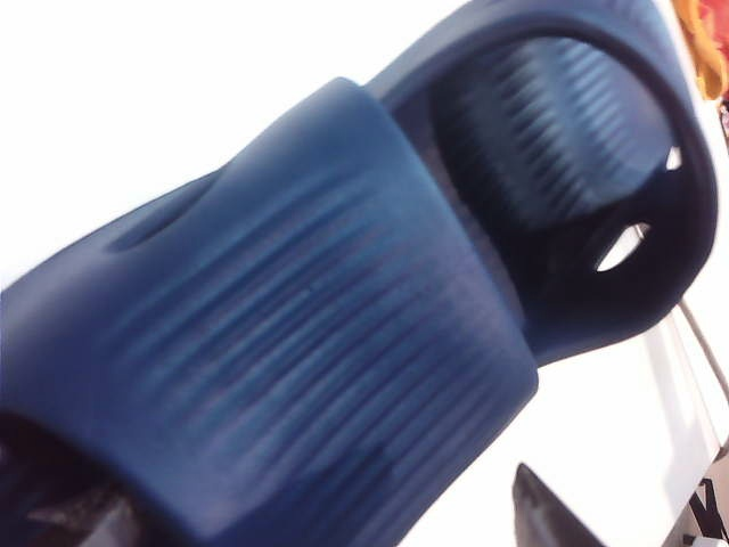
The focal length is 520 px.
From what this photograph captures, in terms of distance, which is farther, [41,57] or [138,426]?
[41,57]

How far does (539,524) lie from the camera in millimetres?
84

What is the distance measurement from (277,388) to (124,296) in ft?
0.103

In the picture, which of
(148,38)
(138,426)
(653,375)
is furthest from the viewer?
(653,375)

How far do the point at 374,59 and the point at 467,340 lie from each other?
0.151 m

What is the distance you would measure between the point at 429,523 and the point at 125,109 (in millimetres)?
184

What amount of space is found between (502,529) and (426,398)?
0.162 metres

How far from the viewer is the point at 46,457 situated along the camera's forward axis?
0.091 metres

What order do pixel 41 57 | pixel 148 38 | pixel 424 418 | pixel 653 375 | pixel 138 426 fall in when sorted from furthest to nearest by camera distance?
pixel 653 375 → pixel 148 38 → pixel 41 57 → pixel 424 418 → pixel 138 426

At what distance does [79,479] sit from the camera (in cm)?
9.1

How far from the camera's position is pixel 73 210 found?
0.135 meters

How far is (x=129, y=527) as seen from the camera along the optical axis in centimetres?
8.9

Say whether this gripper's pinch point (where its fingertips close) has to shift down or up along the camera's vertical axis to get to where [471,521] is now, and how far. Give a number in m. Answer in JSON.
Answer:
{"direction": "down", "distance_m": 0.069}

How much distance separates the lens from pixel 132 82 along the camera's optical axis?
0.150 meters

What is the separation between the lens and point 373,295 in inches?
4.27

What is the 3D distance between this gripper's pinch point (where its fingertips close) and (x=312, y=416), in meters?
0.012

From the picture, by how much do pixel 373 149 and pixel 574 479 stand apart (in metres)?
0.254

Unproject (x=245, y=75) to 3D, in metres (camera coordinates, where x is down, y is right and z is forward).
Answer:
(-0.068, -0.044, 0.177)

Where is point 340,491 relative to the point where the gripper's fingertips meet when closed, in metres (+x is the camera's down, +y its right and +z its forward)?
(0.005, 0.003, 0.007)

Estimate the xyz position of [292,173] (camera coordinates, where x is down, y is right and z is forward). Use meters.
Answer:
(-0.020, -0.016, 0.102)

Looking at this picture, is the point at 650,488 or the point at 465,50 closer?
the point at 465,50

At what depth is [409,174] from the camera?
0.365ft

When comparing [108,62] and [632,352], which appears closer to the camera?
[108,62]

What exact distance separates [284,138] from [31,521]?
0.287 ft

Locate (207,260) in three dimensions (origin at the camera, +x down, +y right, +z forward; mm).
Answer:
(-3, -30, 93)

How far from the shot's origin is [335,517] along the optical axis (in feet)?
0.333

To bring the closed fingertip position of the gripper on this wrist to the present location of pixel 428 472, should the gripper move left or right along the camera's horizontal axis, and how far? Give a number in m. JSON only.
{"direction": "right", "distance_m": 0.021}
